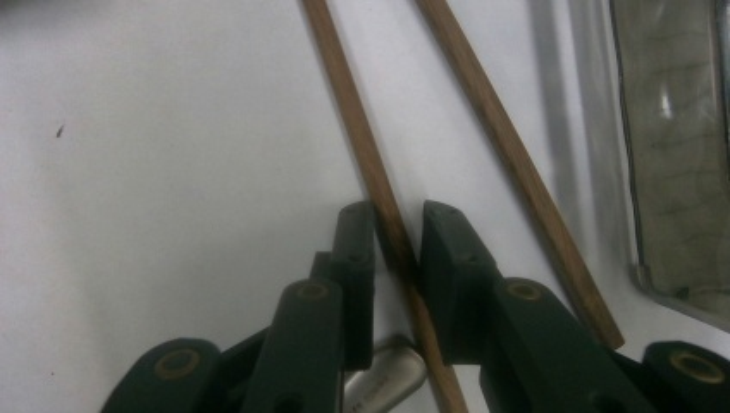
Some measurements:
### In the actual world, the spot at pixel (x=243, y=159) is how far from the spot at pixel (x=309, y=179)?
Looks like 19 millimetres.

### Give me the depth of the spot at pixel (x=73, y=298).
It's roughly 105 millimetres from the lens.

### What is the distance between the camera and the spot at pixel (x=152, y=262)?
I'd say 105 millimetres.

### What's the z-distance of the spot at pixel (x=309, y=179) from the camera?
106 millimetres from the camera.

